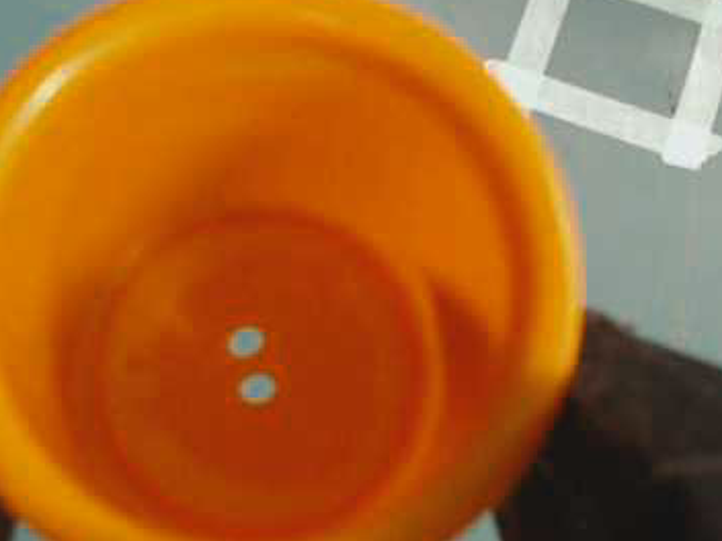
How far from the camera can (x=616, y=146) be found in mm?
405

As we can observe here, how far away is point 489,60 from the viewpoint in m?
0.41

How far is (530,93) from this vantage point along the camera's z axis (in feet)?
1.33

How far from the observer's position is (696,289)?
1.303ft

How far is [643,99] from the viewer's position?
1.342ft

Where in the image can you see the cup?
[249,289]

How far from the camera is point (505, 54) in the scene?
1.338 ft
